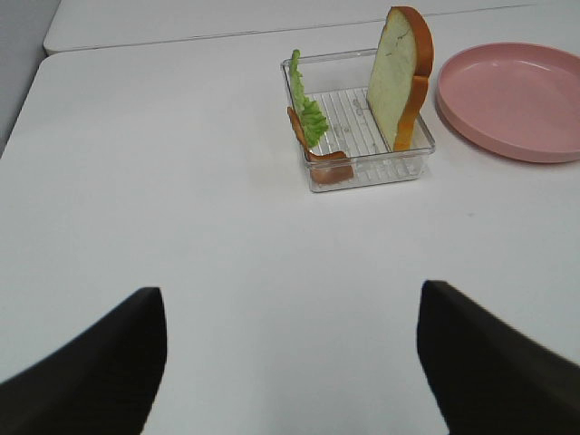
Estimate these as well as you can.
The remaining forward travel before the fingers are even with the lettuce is 0.426 metres.
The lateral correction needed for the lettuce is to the right.
